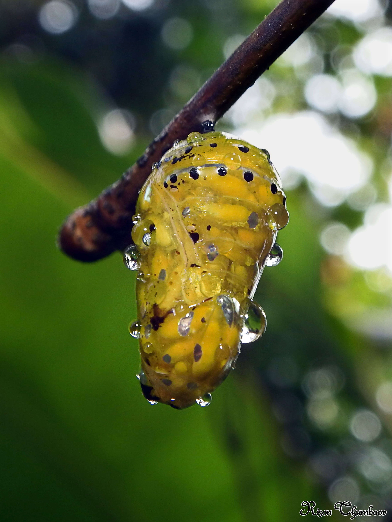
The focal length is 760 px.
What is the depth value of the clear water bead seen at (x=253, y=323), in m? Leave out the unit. 0.054
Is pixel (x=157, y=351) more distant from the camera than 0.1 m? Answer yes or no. no
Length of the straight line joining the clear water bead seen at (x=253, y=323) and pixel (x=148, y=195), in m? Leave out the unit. 0.012
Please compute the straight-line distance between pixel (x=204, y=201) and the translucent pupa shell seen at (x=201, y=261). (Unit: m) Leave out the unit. 0.004
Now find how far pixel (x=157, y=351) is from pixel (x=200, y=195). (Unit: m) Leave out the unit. 0.012
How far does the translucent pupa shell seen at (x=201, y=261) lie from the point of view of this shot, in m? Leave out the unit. 0.053
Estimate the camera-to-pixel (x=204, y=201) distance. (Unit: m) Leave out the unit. 0.054
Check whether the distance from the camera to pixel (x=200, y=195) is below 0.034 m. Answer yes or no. no
